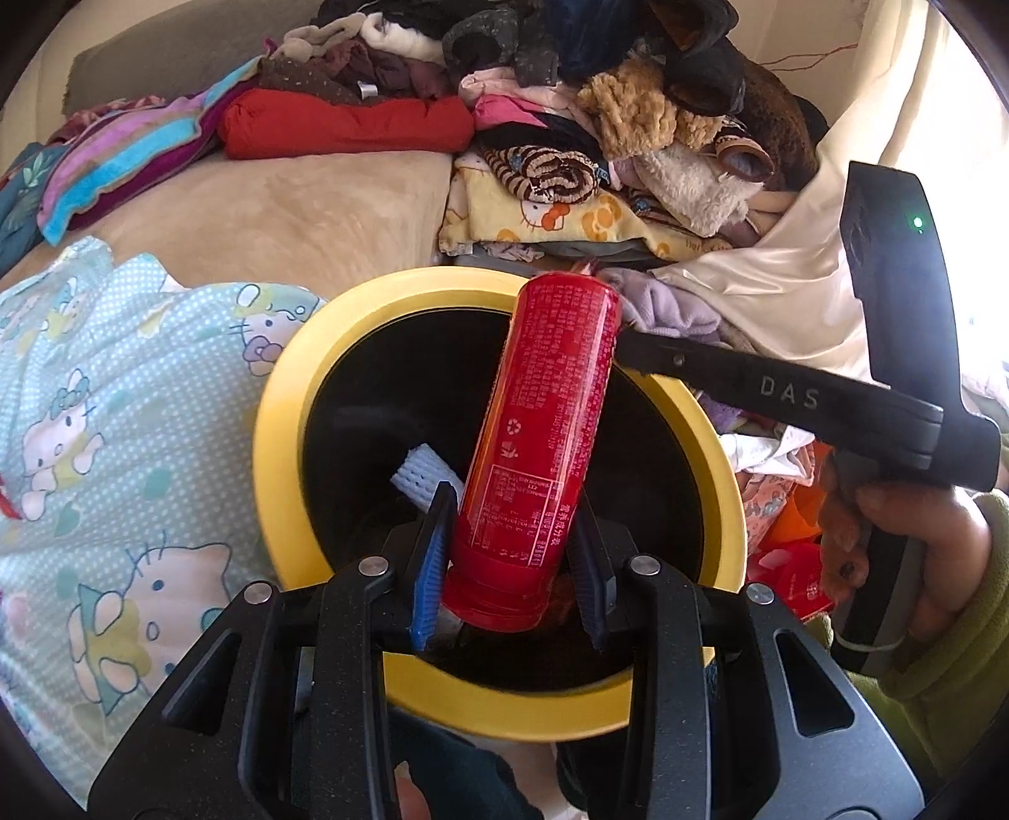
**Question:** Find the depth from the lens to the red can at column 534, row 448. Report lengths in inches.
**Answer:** 3.5 inches

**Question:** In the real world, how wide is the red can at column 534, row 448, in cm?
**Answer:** 2.7 centimeters

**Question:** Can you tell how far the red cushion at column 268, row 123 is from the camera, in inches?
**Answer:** 18.1 inches

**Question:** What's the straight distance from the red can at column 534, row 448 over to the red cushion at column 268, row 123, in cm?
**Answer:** 75.7 centimeters

